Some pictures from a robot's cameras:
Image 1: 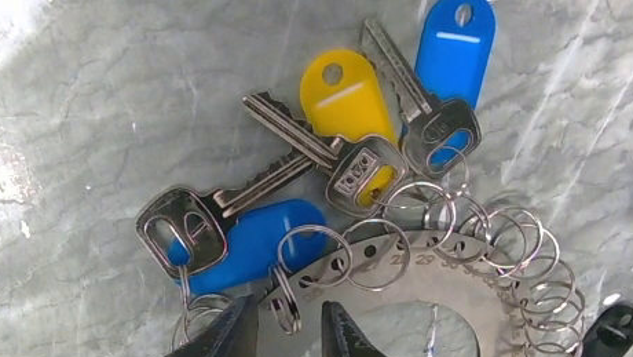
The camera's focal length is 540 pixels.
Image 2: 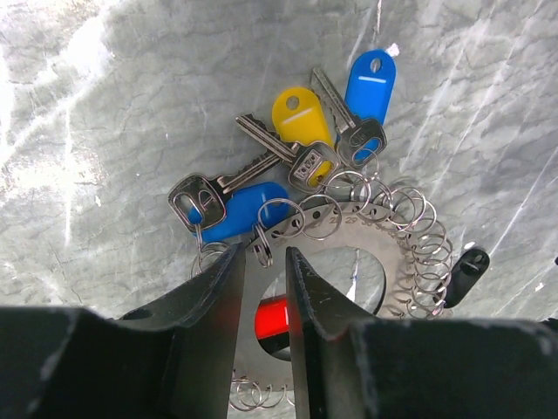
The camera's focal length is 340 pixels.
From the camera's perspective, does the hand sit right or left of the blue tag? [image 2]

left

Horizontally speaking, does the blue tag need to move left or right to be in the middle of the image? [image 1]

left

